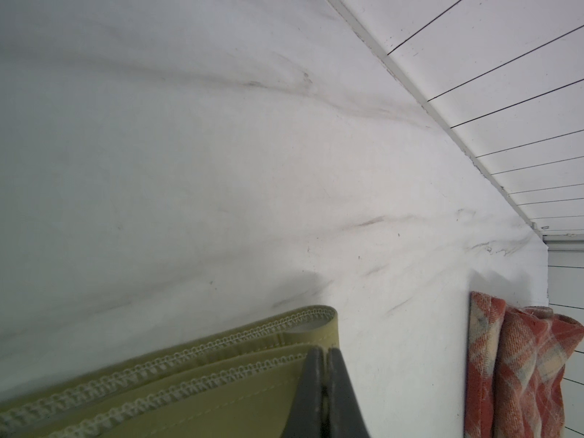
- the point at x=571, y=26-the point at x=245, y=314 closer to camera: point at x=245, y=314
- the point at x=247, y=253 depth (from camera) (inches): 5.2
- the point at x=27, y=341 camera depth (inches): 3.6
